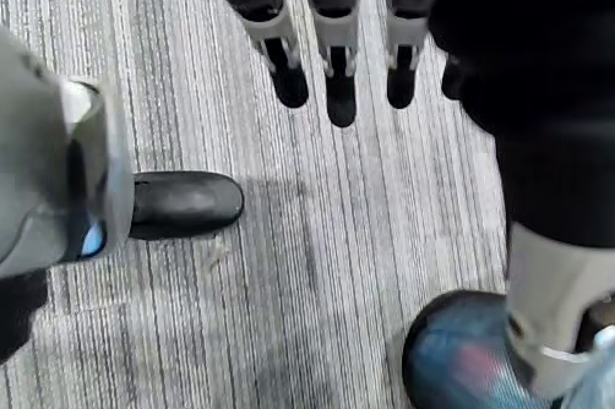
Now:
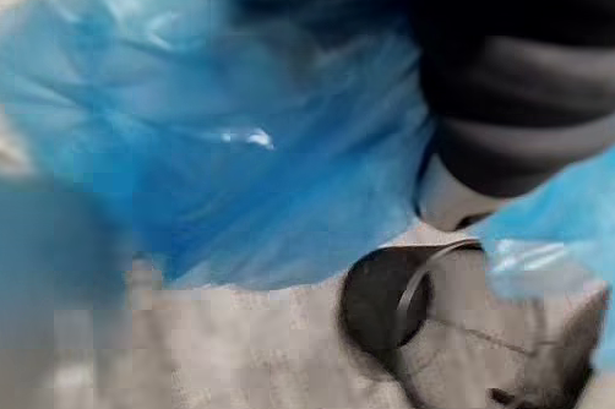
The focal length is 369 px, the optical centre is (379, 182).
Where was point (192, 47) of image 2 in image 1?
out of view
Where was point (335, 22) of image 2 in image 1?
moved
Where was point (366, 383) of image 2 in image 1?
out of view
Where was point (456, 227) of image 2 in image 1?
on the gripper
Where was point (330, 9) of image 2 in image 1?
moved
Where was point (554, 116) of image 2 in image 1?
on the gripper
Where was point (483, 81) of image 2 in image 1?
on the gripper
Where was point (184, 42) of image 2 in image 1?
out of view
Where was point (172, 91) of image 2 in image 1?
out of view
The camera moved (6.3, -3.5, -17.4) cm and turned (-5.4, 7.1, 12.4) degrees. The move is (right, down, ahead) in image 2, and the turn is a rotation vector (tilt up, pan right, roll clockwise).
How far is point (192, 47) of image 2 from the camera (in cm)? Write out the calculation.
Match in image 1: out of view, so can't triangulate
Depth ≈ 8.3 cm
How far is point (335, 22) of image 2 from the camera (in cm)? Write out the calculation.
Match in image 1: it moved, so can't triangulate
Depth ≈ 7.4 cm
